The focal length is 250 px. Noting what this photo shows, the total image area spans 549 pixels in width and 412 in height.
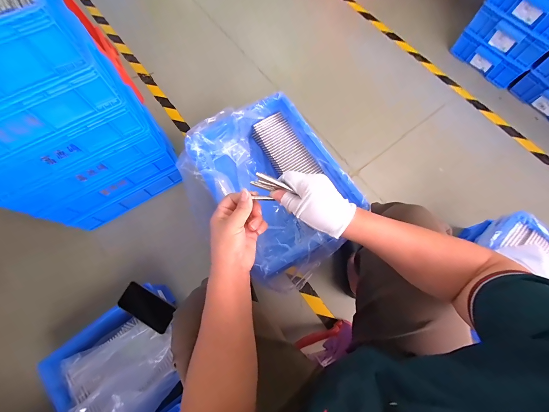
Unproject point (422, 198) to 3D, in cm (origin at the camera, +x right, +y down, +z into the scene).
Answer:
(75.3, -3.5, 125.7)

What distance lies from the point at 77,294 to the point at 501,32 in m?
1.705

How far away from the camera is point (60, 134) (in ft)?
1.814

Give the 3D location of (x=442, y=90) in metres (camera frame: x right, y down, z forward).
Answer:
(0.718, -0.494, 1.059)

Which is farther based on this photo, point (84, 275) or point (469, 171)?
point (469, 171)

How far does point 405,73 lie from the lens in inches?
45.35

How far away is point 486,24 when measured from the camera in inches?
36.80

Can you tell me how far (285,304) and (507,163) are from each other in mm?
1042

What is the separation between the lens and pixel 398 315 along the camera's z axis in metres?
0.417

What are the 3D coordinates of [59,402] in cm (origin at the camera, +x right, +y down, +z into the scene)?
(-53.4, 48.9, 61.5)

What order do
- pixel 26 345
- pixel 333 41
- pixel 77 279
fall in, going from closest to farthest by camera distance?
pixel 77 279
pixel 26 345
pixel 333 41

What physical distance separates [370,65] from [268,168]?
94.5 centimetres

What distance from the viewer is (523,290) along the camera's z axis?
0.284 metres

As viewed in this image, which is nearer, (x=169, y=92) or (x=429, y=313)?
(x=429, y=313)

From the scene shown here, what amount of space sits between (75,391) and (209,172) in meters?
0.664

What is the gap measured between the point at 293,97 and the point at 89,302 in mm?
1590

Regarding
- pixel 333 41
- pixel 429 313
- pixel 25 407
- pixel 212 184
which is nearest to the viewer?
pixel 429 313

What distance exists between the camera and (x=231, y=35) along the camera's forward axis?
165.8cm

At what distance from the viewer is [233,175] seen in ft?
2.364

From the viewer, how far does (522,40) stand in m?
0.899

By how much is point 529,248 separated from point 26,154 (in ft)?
3.990

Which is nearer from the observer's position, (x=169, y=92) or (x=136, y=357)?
(x=136, y=357)

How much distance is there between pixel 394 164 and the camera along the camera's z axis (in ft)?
4.196
